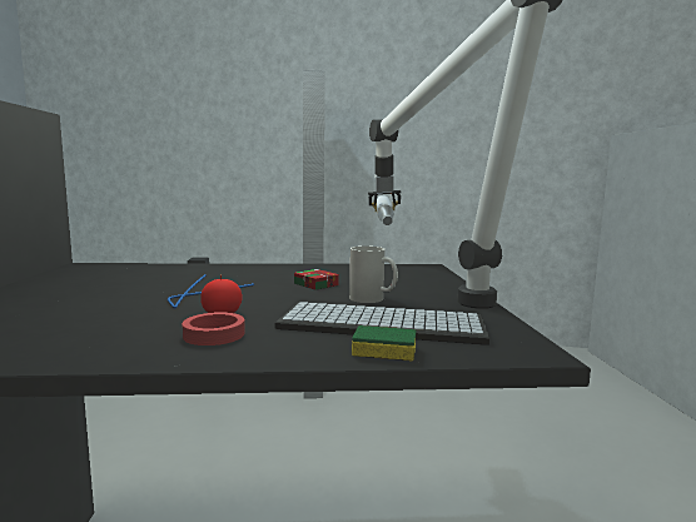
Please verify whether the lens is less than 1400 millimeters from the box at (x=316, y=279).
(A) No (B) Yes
(B) Yes
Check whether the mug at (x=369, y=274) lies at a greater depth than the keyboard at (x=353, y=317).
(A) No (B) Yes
(B) Yes
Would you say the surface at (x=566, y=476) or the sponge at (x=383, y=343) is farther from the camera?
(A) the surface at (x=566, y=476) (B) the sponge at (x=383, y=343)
(A) the surface at (x=566, y=476)
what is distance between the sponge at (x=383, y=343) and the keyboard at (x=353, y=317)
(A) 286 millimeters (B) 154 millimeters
(B) 154 millimeters
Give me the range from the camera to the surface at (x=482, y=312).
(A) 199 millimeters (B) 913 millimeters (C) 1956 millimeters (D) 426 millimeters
(B) 913 millimeters
